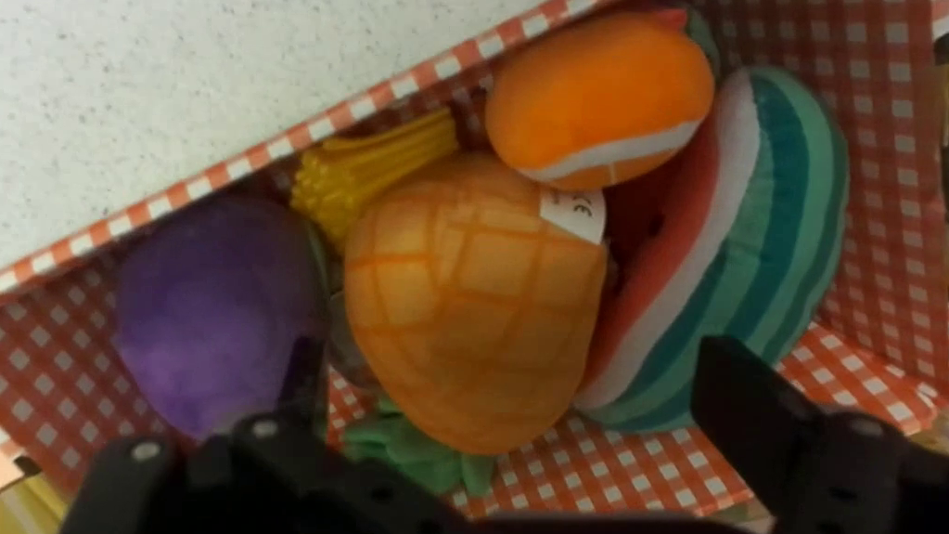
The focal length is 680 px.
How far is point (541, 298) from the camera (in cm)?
19.5
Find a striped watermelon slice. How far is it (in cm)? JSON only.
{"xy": [769, 253], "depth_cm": 18.3}
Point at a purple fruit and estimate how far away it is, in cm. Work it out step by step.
Position in the image: (212, 318)
Edges: (115, 321), (326, 312)
Span in the image = sqrt((326 - 115)**2 + (321 - 312)**2) = 211 px
Actual span ~ 6.7 cm
Distance from the camera = focal length * actual span / span in the image = 680 * 6.7 / 211 = 21.6 cm
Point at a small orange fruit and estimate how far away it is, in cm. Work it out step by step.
Position in the image: (597, 95)
Edges: (489, 140), (710, 67)
Span in the image = sqrt((710 - 489)**2 + (140 - 67)**2) = 233 px
Actual span ~ 5.8 cm
Distance from the camera = focal length * actual span / span in the image = 680 * 5.8 / 233 = 16.9 cm
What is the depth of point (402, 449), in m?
0.254
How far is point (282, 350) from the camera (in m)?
0.215
